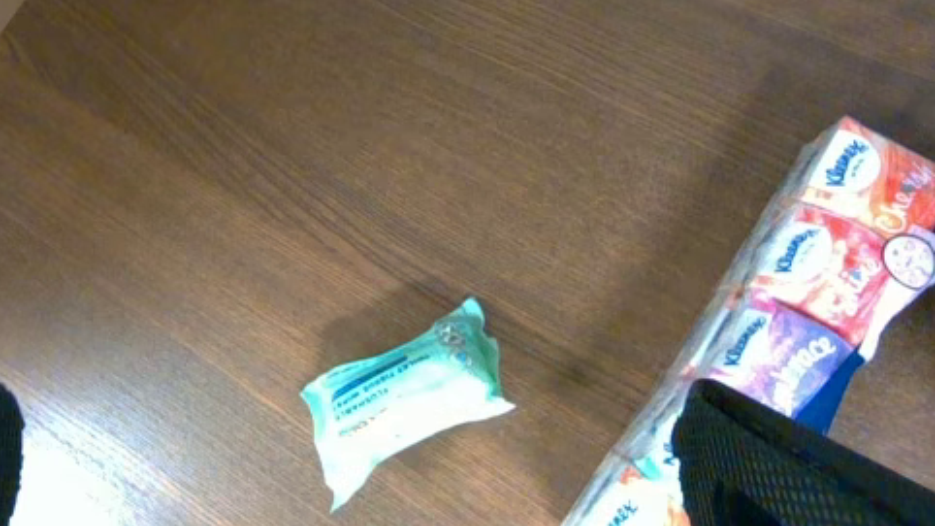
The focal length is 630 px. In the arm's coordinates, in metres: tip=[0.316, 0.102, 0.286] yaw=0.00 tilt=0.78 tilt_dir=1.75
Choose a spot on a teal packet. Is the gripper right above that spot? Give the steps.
Teal packet: at (396, 396)
Spot straight below the gripper: (454, 403)
Offset right in the picture ≈ -0.031 m
Offset up in the picture ≈ 0.003 m
Picture right, in the arm's axes = (cos(yaw), sin(yaw)) = (cos(0.00), sin(0.00)) = (1.000, 0.000)
Picture up, in the arm's axes = (-sin(yaw), cos(yaw)) = (0.000, 1.000)
Move = offset right × picture right + offset up × picture up = -0.031 × (1.000, 0.000) + 0.003 × (0.000, 1.000) = (-0.031, 0.003) m
New position = tip + move = (0.316, 0.102) + (-0.031, 0.003) = (0.285, 0.105) m
Length of the move = √((-0.031)² + 0.003²) = 0.031 m
Lined up (within 0.02 m)? 0.031 ≥ 0.02, so no
